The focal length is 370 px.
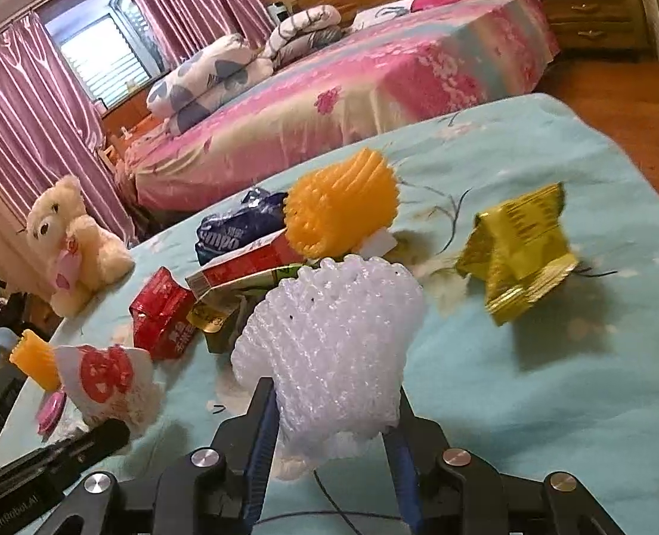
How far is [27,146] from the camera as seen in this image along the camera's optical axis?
166.2 centimetres

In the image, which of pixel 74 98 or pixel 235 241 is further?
pixel 74 98

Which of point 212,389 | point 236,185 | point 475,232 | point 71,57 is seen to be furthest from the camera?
point 71,57

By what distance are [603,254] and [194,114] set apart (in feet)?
5.810

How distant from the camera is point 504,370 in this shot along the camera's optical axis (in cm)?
14.4

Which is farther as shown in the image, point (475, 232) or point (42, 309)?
point (42, 309)

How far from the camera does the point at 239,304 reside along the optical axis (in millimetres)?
238

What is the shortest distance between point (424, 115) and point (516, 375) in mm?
686

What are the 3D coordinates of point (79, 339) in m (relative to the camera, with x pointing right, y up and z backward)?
(-0.360, -0.095, -0.438)

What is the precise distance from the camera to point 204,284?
278mm

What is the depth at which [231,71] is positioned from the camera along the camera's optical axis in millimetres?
1515

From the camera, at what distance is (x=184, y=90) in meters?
1.496

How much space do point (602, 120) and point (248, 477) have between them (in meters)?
1.504

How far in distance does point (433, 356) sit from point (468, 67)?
92.9 cm

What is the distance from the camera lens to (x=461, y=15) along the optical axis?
3.193 feet

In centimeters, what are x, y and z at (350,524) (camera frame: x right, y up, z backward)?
(0.9, -10.2, -12.3)

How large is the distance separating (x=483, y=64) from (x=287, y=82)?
584 mm

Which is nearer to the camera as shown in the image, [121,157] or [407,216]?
[407,216]

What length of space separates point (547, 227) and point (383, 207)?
0.356ft

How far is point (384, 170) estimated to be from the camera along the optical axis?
0.223 m

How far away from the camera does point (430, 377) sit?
0.528ft

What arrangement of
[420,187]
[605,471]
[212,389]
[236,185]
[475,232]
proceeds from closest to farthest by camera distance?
[605,471], [475,232], [212,389], [420,187], [236,185]

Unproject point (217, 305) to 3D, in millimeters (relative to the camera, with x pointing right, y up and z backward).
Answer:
(-75, -25, -241)
